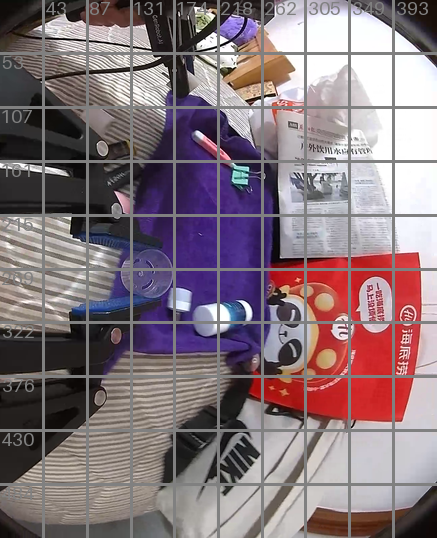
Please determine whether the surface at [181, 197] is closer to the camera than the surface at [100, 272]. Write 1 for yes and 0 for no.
0

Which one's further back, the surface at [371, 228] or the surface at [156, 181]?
The surface at [371, 228].

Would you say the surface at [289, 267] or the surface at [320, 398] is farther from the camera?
The surface at [289, 267].

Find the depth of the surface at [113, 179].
16.8 centimeters.

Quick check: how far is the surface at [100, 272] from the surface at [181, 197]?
13.0 centimeters.

